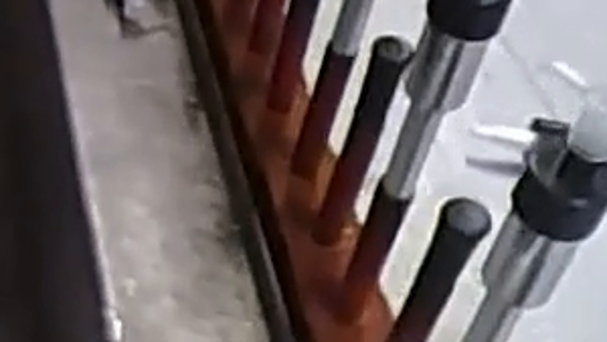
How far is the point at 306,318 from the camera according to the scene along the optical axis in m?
0.63

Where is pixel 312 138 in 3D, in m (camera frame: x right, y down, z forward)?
(0.004, -0.017, 0.665)

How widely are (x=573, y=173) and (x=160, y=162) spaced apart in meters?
0.34

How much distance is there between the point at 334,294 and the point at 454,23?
18.7cm

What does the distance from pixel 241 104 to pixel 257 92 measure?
0.049ft

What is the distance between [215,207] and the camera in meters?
0.71

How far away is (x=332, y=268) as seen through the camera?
674 mm

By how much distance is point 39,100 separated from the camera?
1.01 metres

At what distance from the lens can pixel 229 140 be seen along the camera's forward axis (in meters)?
0.74

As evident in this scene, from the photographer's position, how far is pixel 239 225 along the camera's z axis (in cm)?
69.7

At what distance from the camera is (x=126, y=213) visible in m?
0.69

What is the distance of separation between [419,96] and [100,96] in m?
0.27

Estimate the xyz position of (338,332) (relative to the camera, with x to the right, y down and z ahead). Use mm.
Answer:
(17, 80, 626)

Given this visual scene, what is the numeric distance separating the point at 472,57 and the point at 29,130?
56.4 cm

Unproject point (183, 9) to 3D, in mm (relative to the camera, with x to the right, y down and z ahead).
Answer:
(-80, -108, 837)

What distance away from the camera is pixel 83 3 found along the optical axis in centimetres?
78.8

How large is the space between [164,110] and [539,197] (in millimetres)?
353

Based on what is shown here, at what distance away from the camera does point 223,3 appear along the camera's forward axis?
2.667 feet
